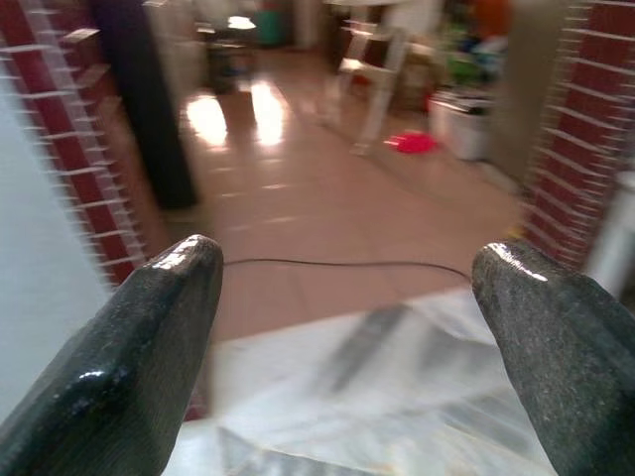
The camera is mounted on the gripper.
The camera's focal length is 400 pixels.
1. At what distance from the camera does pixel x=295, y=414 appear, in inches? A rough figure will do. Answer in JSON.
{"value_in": 34}
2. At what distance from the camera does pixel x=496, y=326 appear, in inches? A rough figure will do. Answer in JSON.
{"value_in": 4}
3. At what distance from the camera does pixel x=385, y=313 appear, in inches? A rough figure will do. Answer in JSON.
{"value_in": 43}
